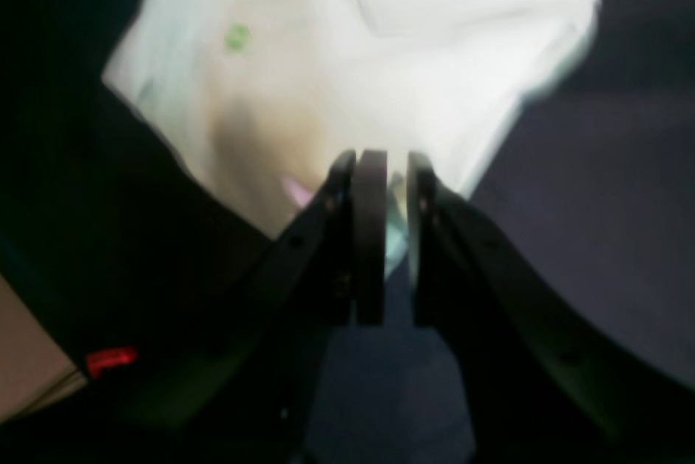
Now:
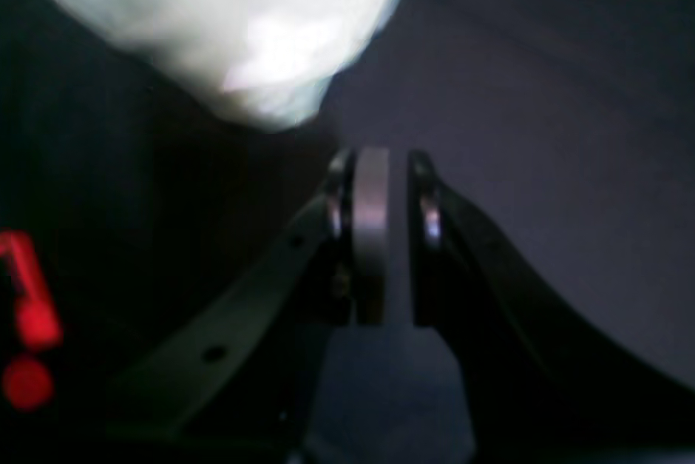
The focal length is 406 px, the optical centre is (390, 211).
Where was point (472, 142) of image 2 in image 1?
hidden
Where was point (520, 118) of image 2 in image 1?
hidden
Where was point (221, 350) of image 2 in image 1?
on the gripper
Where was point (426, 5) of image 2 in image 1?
hidden
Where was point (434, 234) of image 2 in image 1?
on the gripper
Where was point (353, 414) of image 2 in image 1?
out of view
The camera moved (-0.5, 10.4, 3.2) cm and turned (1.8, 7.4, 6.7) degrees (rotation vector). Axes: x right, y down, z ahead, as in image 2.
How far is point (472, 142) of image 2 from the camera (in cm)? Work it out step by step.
In image 1: hidden, so can't triangulate
Depth ≈ 19.4 cm
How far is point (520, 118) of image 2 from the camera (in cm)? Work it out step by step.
In image 1: hidden, so can't triangulate
Depth ≈ 19.4 cm
